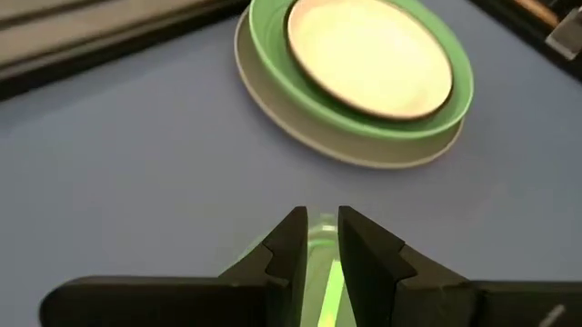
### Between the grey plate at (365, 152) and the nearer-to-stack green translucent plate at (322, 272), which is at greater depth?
the grey plate

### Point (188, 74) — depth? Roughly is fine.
roughly 28cm

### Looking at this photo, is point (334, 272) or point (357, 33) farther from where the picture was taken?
point (357, 33)

